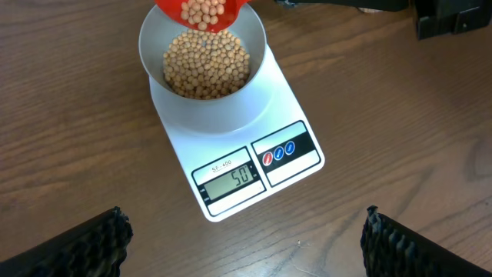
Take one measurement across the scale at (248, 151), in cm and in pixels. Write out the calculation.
Actual size ≈ 15.1 cm
Edge pixels: (169, 138), (287, 84)
Size in the image = √((287 − 169)² + (138 − 84)²) = 130 px
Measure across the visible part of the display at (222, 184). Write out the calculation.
Actual size ≈ 5.2 cm
Edge pixels: (207, 192), (249, 172)
Size in the image = √((249 − 207)² + (192 − 172)²) = 47 px
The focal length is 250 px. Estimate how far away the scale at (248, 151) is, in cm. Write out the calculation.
Distance from the camera = focal length × actual size ÷ size in the image = 250 × 15.1 ÷ 130 = 29.0 cm
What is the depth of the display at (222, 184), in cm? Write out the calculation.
Distance from the camera = focal length × actual size ÷ size in the image = 250 × 5.2 ÷ 47 = 27.7 cm
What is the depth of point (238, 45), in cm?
28.0
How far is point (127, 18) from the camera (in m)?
0.326
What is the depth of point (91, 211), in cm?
27.7
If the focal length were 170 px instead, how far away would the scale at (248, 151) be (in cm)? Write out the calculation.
Distance from the camera = focal length × actual size ÷ size in the image = 170 × 15.1 ÷ 130 = 19.7 cm
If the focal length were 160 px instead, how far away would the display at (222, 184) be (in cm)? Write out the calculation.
Distance from the camera = focal length × actual size ÷ size in the image = 160 × 5.2 ÷ 47 = 17.7 cm
